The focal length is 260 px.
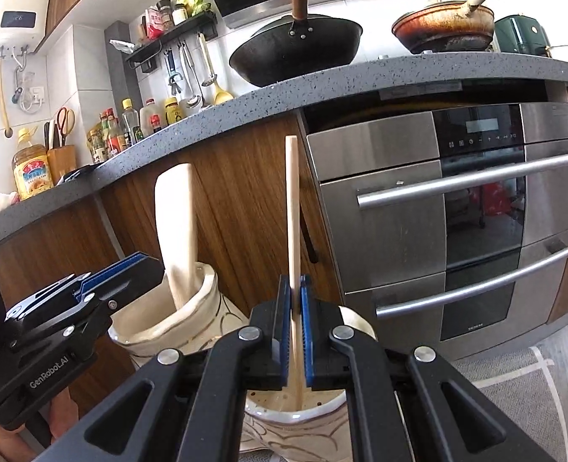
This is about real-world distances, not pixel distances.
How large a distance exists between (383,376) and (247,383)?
1.56 inches

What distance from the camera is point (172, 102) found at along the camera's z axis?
85.6cm

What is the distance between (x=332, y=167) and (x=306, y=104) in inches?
4.12

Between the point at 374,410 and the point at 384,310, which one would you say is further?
the point at 384,310

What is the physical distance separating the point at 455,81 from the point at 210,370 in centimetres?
42.1

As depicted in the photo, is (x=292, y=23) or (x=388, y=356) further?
(x=292, y=23)

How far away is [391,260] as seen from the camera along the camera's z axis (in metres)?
0.420

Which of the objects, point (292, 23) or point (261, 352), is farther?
point (292, 23)

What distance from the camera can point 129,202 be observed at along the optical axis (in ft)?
1.528

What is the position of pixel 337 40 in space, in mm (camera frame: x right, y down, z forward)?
(114, -414, 445)

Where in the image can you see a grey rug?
(544, 387)

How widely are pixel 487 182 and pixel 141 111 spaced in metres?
1.069

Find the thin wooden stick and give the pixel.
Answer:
(292, 213)

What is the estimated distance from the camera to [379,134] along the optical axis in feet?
1.123

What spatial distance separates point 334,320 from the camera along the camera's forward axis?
0.092 m

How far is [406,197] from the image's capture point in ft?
1.091

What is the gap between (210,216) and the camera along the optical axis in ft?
1.456

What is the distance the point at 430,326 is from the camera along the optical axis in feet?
1.505

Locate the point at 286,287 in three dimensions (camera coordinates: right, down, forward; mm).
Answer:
(1, 25, 111)
